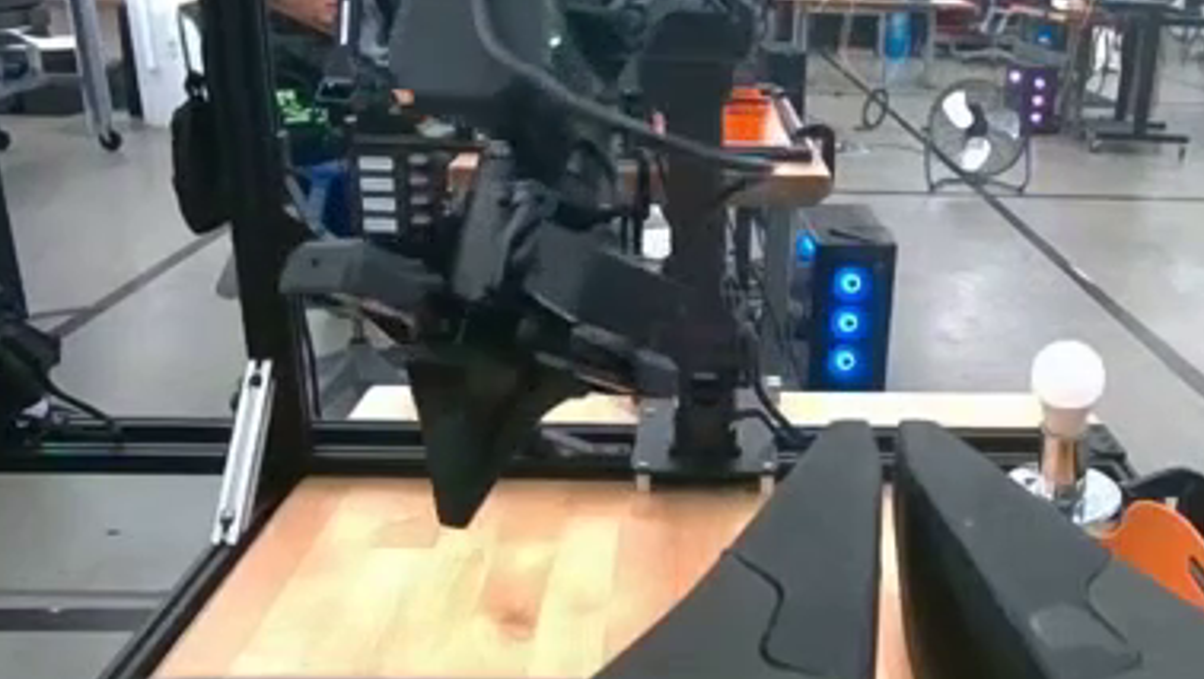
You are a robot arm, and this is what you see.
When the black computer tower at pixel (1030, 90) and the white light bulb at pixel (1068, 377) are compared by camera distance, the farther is the black computer tower.
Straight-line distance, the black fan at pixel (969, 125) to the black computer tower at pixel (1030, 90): 41 centimeters.
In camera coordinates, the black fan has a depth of 546 centimeters.
